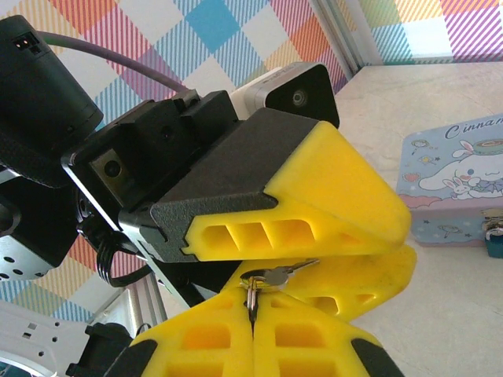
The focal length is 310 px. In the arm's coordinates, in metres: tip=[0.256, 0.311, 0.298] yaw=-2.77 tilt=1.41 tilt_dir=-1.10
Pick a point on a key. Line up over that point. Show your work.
Key: at (271, 276)
Going straight down, the gripper lands: below the image
Offset right in the image ≈ 0.006 m
Offset up in the image ≈ 0.008 m
Image right, in the arm's axes = (cos(yaw), sin(yaw)) = (cos(-2.77), sin(-2.77)) = (-0.932, -0.363)
Image up, in the arm's axes = (-sin(yaw), cos(yaw)) = (0.363, -0.932)
Move = offset right · image right + offset up · image up = 0.006 · (-0.932, -0.363) + 0.008 · (0.363, -0.932) = (-0.003, -0.010) m
Target = tip + move = (0.256, 0.311) + (-0.003, -0.010) = (0.253, 0.301) m
Distance to move = √((-0.003)² + (-0.010)²) = 0.010 m
Lined up before moving (within 0.02 m)? 0.010 < 0.02, so yes
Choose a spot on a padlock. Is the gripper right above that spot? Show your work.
Padlock: at (495, 239)
Going straight down, the gripper lands: below the image
Offset right in the image ≈ 0.126 m
Offset up in the image ≈ 0.161 m
Image right, in the arm's axes = (cos(yaw), sin(yaw)) = (cos(-2.77), sin(-2.77)) = (-0.932, -0.363)
Image up, in the arm's axes = (-sin(yaw), cos(yaw)) = (0.363, -0.932)
Move = offset right · image right + offset up · image up = 0.126 · (-0.932, -0.363) + 0.161 · (0.363, -0.932) = (-0.059, -0.196) m
Target = tip + move = (0.256, 0.311) + (-0.059, -0.196) = (0.197, 0.115) m
Distance to move = √((-0.059)² + (-0.196)²) = 0.205 m
Lined up (within 0.02 m)? 0.205 ≥ 0.02, so no
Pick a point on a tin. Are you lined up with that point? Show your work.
Tin: at (456, 181)
Going straight down, the gripper lands: below the image
Offset right in the image ≈ 0.123 m
Offset up in the image ≈ 0.209 m
Image right, in the arm's axes = (cos(yaw), sin(yaw)) = (cos(-2.77), sin(-2.77)) = (-0.932, -0.363)
Image up, in the arm's axes = (-sin(yaw), cos(yaw)) = (0.363, -0.932)
Move = offset right · image right + offset up · image up = 0.123 · (-0.932, -0.363) + 0.209 · (0.363, -0.932) = (-0.039, -0.239) m
Target = tip + move = (0.256, 0.311) + (-0.039, -0.239) = (0.217, 0.072) m
Distance to move = √((-0.039)² + (-0.239)²) = 0.242 m
Lined up (within 0.02 m)? 0.242 ≥ 0.02, so no
